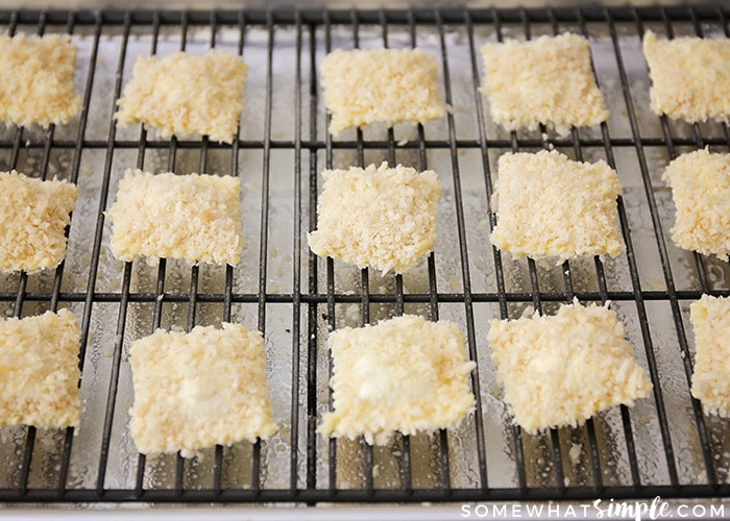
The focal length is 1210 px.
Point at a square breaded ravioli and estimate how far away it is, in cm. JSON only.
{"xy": [564, 366], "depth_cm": 42.1}
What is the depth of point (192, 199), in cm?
46.0
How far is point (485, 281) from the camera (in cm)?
48.1
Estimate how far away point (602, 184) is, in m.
0.468
